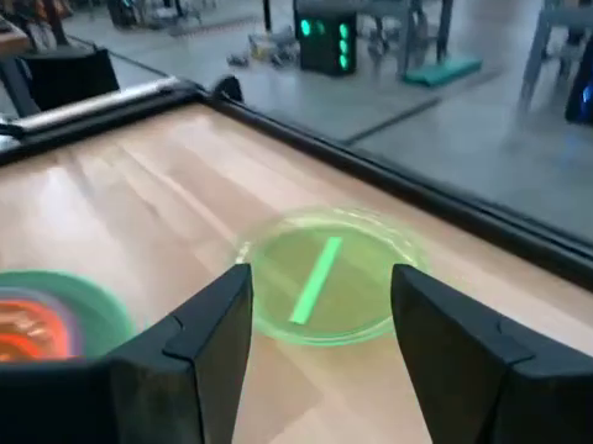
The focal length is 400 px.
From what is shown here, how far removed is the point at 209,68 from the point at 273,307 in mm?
3708

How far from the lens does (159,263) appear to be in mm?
345

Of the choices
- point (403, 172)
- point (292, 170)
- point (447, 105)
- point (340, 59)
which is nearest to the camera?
point (403, 172)

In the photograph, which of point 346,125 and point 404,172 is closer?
point 404,172

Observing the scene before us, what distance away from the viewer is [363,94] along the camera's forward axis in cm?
302.8

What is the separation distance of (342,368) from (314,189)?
21.1cm

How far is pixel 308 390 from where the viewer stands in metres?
0.244

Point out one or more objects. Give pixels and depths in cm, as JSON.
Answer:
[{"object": "lime plate", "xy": [324, 287], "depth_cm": 30.9}]

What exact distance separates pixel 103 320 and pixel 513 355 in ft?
0.797

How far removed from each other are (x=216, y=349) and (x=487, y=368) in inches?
1.76

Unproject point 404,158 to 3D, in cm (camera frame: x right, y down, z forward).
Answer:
(58.6, -34.6, 220.1)

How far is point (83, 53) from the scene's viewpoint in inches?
89.31

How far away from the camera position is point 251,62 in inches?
156.01

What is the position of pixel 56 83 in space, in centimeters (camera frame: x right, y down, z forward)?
(-130.2, -75.3, 211.3)

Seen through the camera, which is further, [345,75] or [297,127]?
[345,75]

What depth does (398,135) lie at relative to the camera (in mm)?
2430

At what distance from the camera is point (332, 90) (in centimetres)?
313.2

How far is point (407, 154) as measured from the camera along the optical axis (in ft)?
7.303
